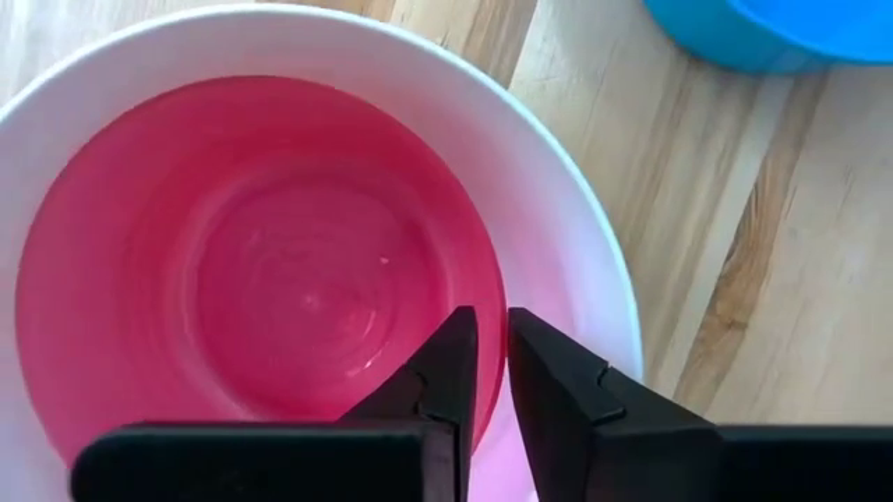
1. How far ahead of the fingertips is the pink bowl at x=265, y=265, measured along the gripper's pointing direction? Round it.
About 4 centimeters
2. Tell me the sideways distance I'd have to cover to line up with the pink bowl at x=265, y=265. Round it.
Left: 7 centimeters
3. my fingertips and the white bowl at x=560, y=181, less than 2 centimeters apart?
No
